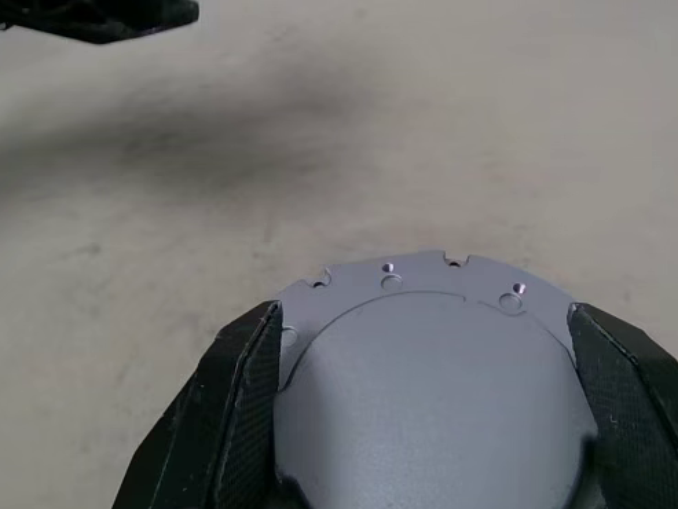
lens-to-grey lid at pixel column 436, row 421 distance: 9.0 cm
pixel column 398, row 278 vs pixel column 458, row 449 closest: pixel column 458, row 449
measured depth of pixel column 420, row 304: 10.8 cm
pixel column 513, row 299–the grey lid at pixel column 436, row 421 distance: 3.3 cm
